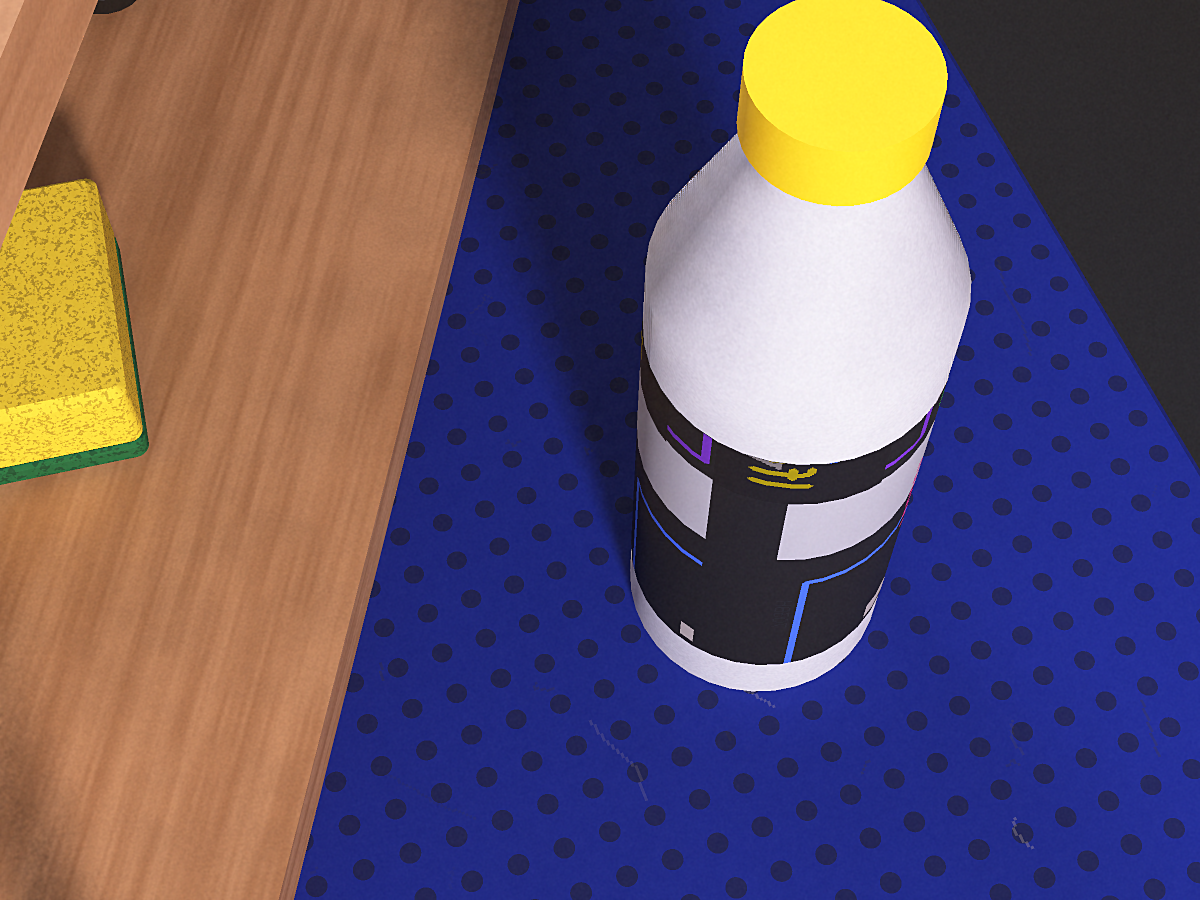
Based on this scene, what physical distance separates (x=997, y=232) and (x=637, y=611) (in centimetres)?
13.8

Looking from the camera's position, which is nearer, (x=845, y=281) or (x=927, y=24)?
(x=845, y=281)

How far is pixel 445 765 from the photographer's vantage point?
1.345 ft

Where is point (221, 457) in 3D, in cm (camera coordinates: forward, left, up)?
(42.9, 8.5, -0.2)

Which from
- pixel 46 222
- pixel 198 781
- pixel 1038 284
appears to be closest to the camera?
pixel 198 781

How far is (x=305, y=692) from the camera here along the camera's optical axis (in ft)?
1.318

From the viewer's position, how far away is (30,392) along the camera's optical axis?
0.404 meters

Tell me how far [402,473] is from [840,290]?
17.0 cm

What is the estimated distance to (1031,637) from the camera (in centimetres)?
42.5

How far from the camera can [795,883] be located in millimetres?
398

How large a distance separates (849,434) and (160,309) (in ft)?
0.638

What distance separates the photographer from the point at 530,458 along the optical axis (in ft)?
1.465

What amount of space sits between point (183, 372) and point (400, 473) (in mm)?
55

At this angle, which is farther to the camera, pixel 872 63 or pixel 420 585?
pixel 420 585

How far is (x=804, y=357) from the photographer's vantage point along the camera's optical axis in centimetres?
30.7

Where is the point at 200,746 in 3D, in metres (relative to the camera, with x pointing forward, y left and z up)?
(0.396, 0.082, -0.061)

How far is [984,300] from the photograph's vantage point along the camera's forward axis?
469 mm

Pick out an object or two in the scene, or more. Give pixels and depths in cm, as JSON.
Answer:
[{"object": "bottle", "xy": [795, 350], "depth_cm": 30.6}]
